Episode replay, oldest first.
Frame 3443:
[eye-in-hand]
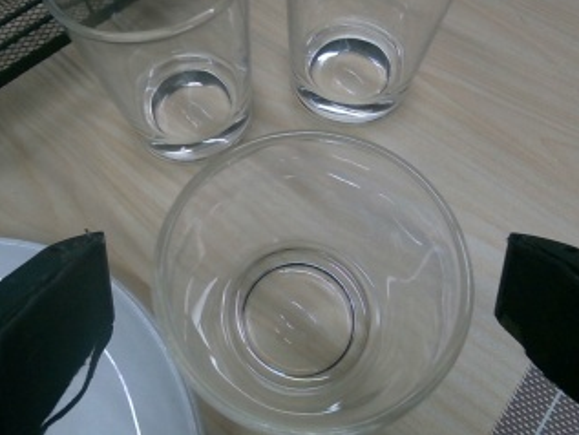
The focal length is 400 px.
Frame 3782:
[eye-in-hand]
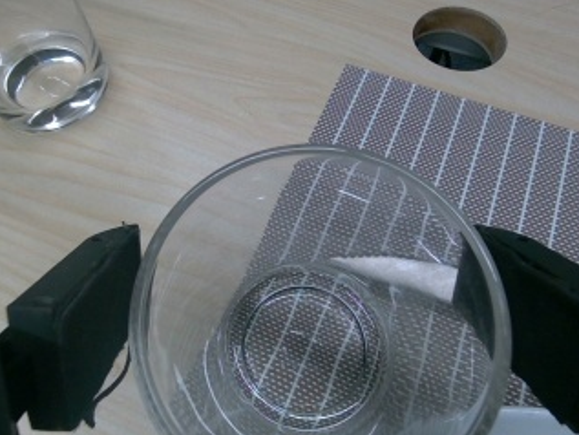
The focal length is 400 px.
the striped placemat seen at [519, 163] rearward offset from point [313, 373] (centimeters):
4.7
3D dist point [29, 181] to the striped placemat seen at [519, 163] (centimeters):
23.6
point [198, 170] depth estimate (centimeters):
19.1
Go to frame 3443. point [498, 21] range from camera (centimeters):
24.3
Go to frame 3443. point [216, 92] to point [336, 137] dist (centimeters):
7.2
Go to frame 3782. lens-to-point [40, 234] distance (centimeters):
17.8
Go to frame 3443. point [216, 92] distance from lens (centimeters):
16.1
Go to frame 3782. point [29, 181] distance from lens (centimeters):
19.0
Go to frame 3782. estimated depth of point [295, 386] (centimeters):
14.0
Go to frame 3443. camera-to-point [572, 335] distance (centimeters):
7.2
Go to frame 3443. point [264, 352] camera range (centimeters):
16.4
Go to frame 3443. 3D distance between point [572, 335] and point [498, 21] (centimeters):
23.2
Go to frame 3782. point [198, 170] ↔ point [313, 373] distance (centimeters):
10.6
